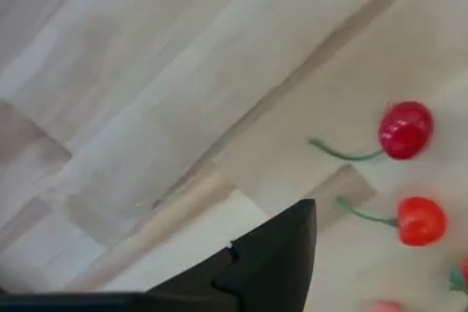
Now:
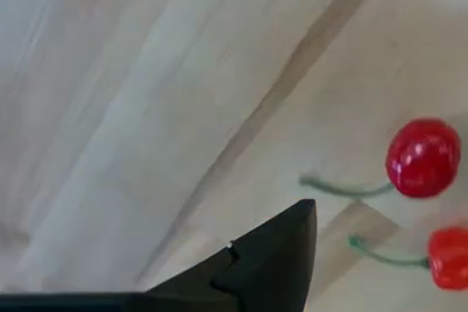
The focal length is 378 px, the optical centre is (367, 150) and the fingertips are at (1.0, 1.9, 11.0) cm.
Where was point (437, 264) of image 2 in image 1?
[403, 224]
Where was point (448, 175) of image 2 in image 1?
[423, 145]
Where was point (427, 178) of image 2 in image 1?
[407, 145]
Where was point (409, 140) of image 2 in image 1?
[397, 116]
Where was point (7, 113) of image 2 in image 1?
[92, 50]
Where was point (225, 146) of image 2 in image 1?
[255, 104]
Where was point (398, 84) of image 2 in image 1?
[395, 75]
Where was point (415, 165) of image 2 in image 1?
[398, 135]
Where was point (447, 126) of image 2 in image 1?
[427, 109]
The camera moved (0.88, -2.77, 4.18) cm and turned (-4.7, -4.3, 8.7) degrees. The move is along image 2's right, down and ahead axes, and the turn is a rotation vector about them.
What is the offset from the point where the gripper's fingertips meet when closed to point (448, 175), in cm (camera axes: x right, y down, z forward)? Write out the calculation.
Match in image 1: (423, 145)
Lens distortion: small
Corrected for the turn = (423, 145) rotated by (4.7, 4.3, -8.7) degrees = (449, 103)
Disparity in y = 103 - 175 = -72 px
Pixels from centre = 103 - 150 = -47 px
Depth = (focal length × move down - pixels from centre × move ahead) / disparity = (378 × (-2.77) - (-47) × 4.18) / (-72) = (-1047.06 - (-196.46)) / (-72) = -850.6 / (-72) = 11.8 cm
Right of the camera = (x - centre x) × depth / focal length = (448 - 367) × 11.8 / 378 = 2.5 cm
Down from the camera = (y - centre y) × depth / focal length = (175 - 150) × 11.8 / 378 = 0.8 cm
From the fingertips = (right, down, depth) - fingertips = (2.5, 0.8, 11.8) - (1.0, 1.9, 11.0) = (1.5, -1.1, 0.8) cm
Between the fingers? maybe
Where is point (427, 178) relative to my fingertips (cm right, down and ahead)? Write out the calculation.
Match in image 1: (407, 145)
Lens distortion: small
Corrected for the turn = (407, 145) rotated by (4.7, 4.3, -8.7) degrees = (433, 105)
Disparity in y = 105 - 178 = -73 px
Pixels from centre = 105 - 150 = -45 px
Depth = (focal length × move down - pixels from centre × move ahead) / disparity = (378 × (-2.77) - (-45) × 4.18) / (-73) = (-1047.06 - (-188.1)) / (-73) = -858.96 / (-73) = 11.8 cm
Right of the camera = (x - centre x) × depth / focal length = (427 - 367) × 11.8 / 378 = 1.9 cm
Down from the camera = (y - centre y) × depth / focal length = (178 - 150) × 11.8 / 378 = 0.9 cm
From the fingertips = (right, down, depth) - fingertips = (1.9, 0.9, 11.8) - (1.0, 1.9, 11.0) = (0.9, -1.0, 0.8) cm
Between the fingers? maybe
